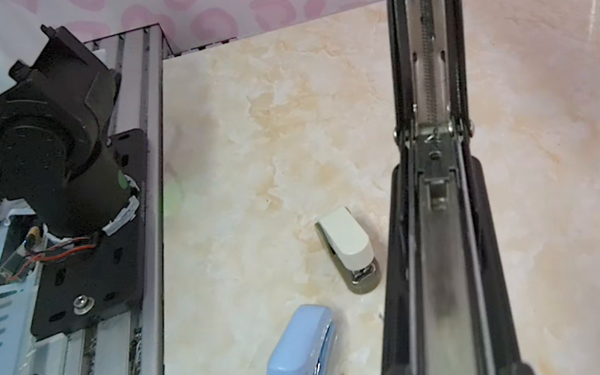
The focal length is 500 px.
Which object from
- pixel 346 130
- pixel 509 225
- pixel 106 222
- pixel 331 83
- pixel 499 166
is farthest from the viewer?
pixel 331 83

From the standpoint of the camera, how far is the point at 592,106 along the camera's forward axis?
44.1 cm

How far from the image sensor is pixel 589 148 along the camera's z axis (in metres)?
0.41

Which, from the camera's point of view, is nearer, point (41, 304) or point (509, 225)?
point (509, 225)

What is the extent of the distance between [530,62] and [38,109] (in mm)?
437

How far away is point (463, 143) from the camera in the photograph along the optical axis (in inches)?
5.40

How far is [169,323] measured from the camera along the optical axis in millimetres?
426

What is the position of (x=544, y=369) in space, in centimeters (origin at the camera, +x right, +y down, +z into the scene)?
(15.7, 11.2, 31.3)

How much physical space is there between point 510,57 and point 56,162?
421mm

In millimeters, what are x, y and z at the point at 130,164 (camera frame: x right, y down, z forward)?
(-146, -25, 539)

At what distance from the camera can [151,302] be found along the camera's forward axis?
17.38 inches

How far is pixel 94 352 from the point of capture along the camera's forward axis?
1.412ft

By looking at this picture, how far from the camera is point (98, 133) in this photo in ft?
1.42

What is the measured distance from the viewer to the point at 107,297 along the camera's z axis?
0.45m

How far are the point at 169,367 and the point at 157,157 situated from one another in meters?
0.21

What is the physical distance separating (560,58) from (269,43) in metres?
0.36

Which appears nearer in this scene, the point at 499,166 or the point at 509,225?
the point at 509,225

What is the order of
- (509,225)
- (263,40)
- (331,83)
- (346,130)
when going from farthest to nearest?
1. (263,40)
2. (331,83)
3. (346,130)
4. (509,225)

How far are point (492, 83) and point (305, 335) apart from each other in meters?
0.31

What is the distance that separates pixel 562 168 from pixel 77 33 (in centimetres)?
62.9

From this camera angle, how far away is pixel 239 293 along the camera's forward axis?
1.393 feet

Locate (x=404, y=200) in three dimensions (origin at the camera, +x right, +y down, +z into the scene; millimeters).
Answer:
(27, 3, 131)
